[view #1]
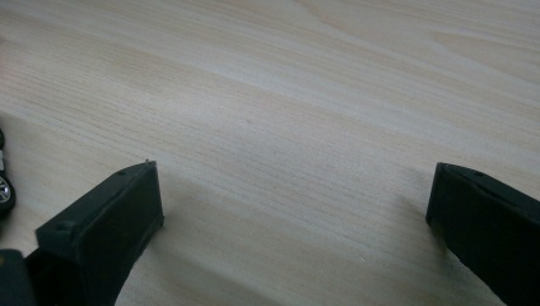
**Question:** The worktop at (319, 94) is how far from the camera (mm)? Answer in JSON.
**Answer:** {"result_mm": 123}

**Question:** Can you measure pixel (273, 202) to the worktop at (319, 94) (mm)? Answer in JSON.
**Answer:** {"result_mm": 53}

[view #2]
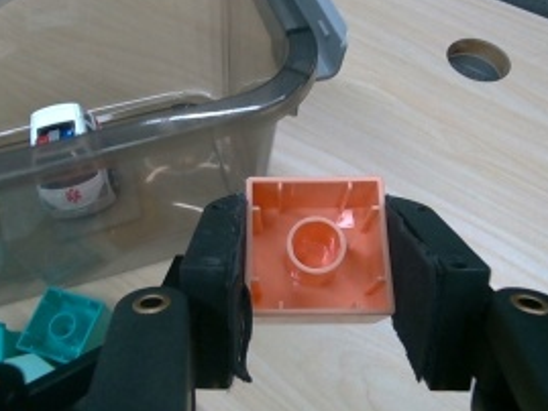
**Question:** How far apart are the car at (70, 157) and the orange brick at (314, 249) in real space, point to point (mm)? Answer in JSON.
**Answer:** {"result_mm": 86}

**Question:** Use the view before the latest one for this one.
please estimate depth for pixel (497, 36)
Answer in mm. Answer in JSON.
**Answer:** {"result_mm": 140}

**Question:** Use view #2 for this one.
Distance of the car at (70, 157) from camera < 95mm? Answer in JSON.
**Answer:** {"result": false}

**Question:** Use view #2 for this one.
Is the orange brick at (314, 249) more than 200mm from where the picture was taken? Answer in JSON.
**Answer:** {"result": false}

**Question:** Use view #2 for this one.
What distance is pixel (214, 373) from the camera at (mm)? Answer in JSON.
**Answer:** {"result_mm": 76}

